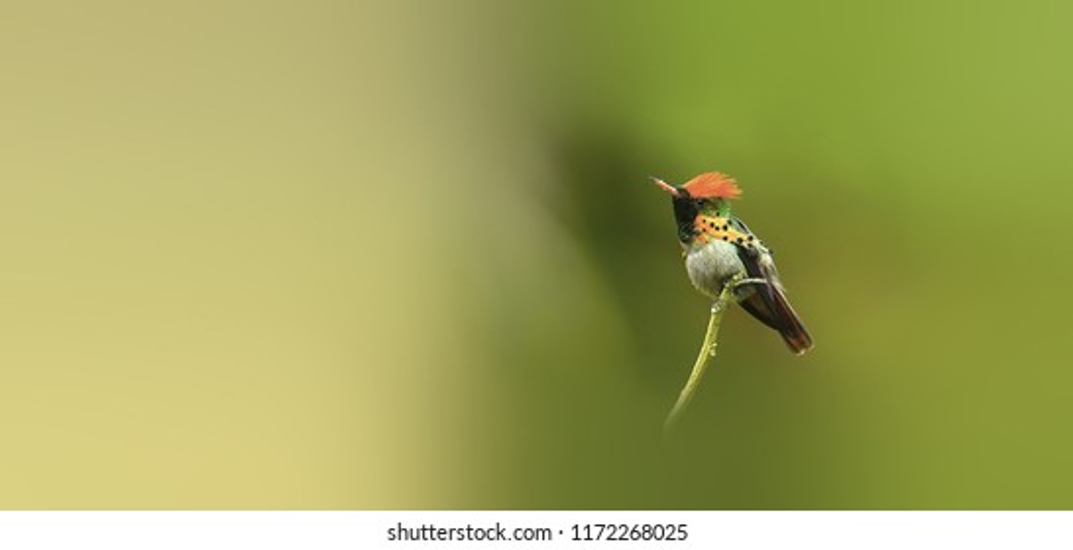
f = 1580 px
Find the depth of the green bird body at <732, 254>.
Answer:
446 mm
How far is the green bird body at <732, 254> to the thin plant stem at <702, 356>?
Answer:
30 mm
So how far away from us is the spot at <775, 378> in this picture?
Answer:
449 mm
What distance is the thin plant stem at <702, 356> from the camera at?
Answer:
450 mm
